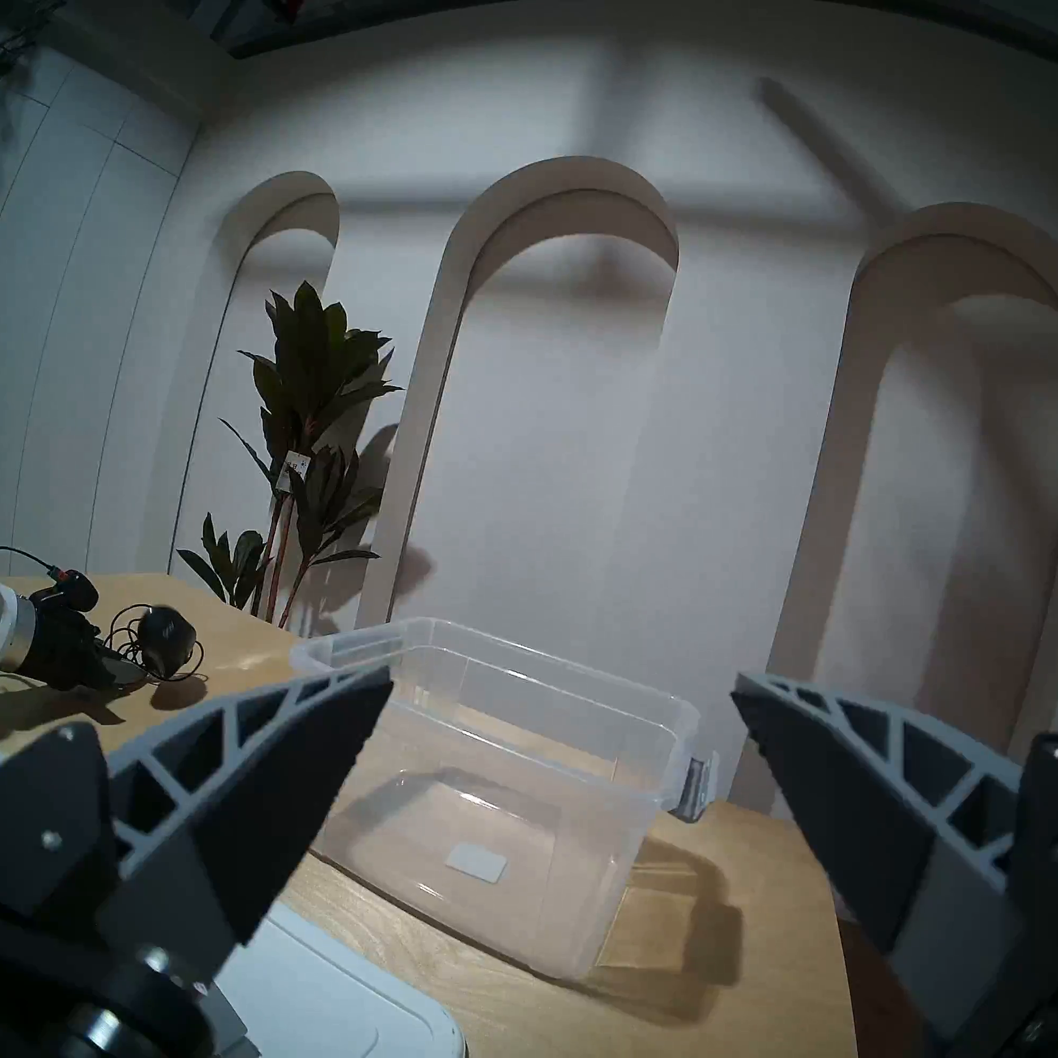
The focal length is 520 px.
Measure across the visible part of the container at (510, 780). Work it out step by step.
Physical size ≈ 23.5 cm
Opposite edges: (422, 913), (512, 643)
Size in the image = sqrt((512 - 422)^2 + (913 - 643)^2) = 285 px
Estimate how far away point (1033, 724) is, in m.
1.207
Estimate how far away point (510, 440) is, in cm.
180.4
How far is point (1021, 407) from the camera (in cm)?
135.1
